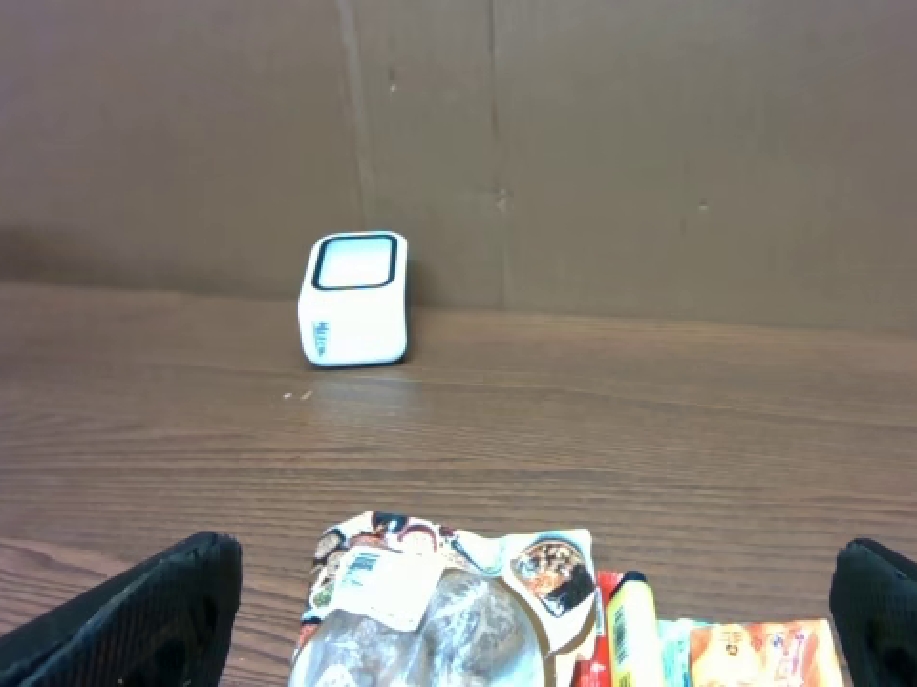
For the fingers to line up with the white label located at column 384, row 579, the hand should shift 7.2 centimeters left.
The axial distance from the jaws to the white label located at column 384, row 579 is 14.1 centimeters.
